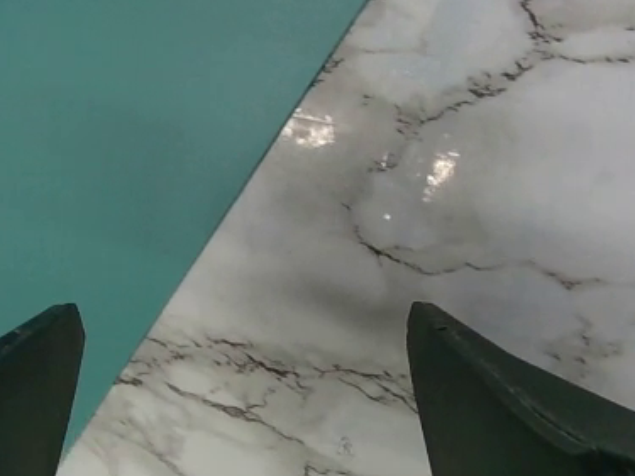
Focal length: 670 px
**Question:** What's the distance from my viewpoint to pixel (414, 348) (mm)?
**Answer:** That's 146 millimeters.

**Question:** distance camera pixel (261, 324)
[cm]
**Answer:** 18.8 centimeters.

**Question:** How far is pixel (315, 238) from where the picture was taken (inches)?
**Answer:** It's 6.8 inches away.

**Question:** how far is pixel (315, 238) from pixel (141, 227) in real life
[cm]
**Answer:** approx 5.5 centimeters

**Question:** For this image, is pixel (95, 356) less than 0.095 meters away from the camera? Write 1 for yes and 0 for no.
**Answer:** 0

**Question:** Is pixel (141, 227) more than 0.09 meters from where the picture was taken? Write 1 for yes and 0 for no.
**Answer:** 1

